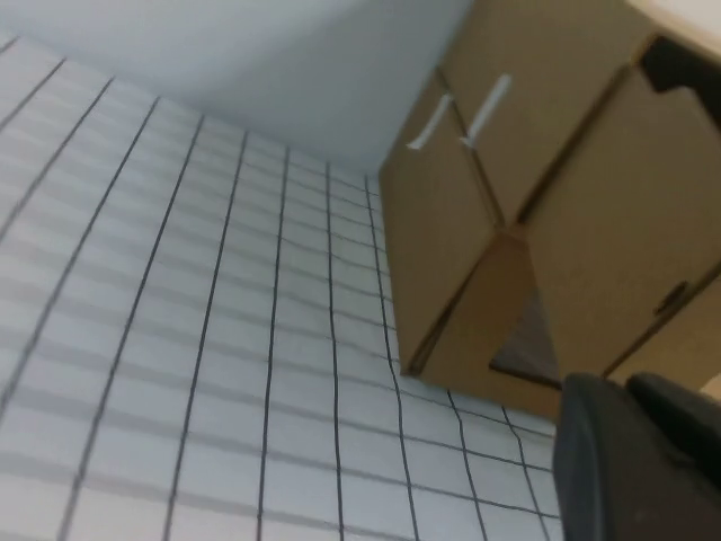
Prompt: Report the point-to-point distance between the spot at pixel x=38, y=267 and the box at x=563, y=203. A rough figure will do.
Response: 33 centimeters.

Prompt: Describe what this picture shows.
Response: A tilted, slightly blurry view shows a white gridded surface with brown cardboard-like panels standing on the right, a pale background behind, and part of a dark gripper in the lower right corner.

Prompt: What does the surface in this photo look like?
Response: It is a white surface marked with a grid of dark lines.

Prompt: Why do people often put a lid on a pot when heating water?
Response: A lid keeps the heat in, so the water boils sooner.

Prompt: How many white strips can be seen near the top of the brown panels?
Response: Two white strips.

